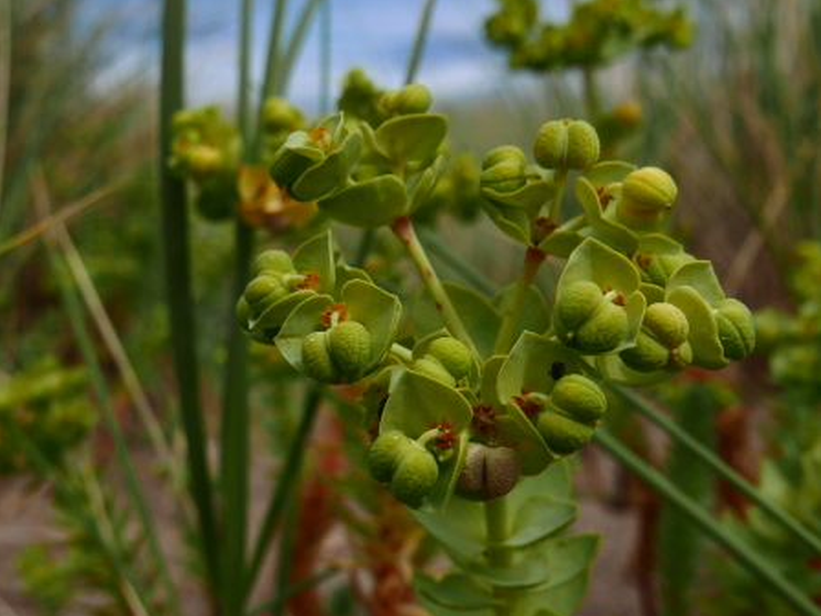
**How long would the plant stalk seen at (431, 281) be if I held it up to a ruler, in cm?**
The maximum extent of the plant stalk seen at (431, 281) is roughly 2.5 cm.

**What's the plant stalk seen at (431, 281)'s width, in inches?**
The estimated width of the plant stalk seen at (431, 281) is 0.1 in.

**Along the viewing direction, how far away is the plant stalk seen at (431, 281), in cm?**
The plant stalk seen at (431, 281) sits 16.2 cm from the camera.

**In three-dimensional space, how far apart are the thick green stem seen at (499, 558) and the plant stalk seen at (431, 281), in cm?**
As the crow flies, the thick green stem seen at (499, 558) to the plant stalk seen at (431, 281) is 5.2 cm.

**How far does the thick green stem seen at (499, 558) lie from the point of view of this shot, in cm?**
Measured from the camera, the thick green stem seen at (499, 558) is 18.3 cm away.

